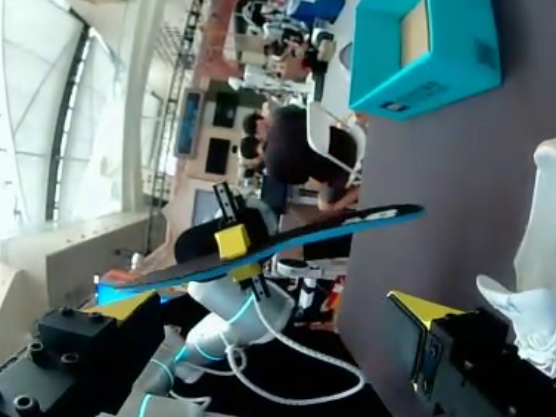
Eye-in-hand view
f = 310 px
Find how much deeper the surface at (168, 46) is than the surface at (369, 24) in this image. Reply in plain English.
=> Estimated 6.1 m.
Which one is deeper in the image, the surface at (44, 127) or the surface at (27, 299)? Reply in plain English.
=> Farther: the surface at (44, 127)
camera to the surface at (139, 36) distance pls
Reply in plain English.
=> 6.2 m.
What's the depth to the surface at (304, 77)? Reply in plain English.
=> 4.9 m or so.
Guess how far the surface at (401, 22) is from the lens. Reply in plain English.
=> 0.7 m or so.
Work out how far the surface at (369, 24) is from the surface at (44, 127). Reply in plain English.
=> Roughly 7.7 m.
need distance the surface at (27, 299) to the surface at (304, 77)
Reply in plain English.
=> Best guess: 6.5 m.
